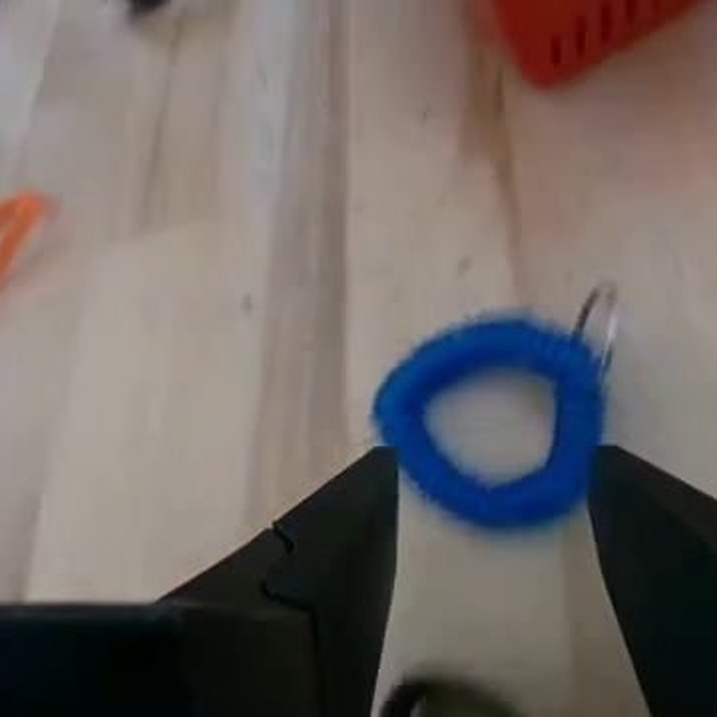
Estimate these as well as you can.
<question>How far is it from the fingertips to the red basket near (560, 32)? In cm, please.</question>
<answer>10.9cm.</answer>
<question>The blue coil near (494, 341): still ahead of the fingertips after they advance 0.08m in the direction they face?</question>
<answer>no</answer>
